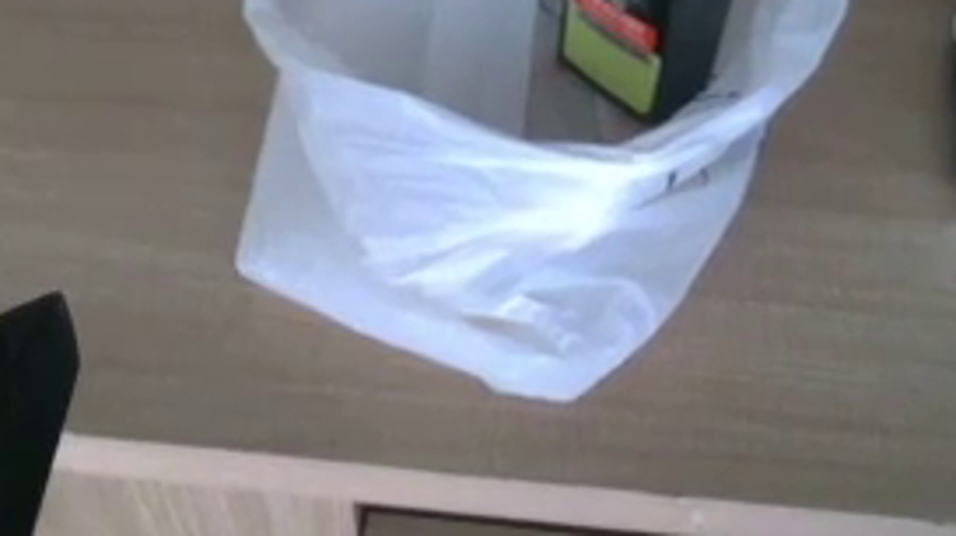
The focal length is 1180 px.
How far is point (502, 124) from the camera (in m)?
0.463
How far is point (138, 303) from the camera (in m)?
0.430
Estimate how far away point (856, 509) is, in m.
0.383
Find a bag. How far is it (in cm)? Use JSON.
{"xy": [485, 218], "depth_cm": 34.9}
